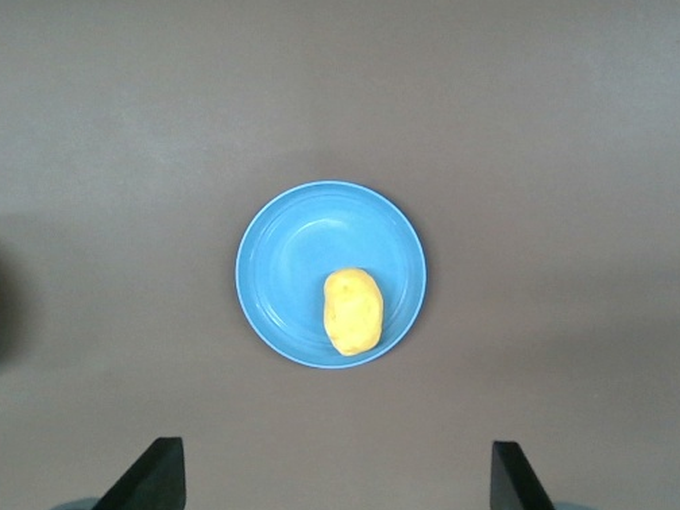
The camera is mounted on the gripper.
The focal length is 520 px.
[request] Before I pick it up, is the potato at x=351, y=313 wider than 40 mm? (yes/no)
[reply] Yes.
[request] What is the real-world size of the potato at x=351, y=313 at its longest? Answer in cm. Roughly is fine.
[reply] 9 cm.
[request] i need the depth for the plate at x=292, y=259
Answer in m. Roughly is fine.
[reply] 0.56 m.
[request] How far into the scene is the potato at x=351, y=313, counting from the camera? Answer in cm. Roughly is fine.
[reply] 52 cm.
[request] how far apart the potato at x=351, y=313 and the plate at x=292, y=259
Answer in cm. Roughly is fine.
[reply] 9 cm.
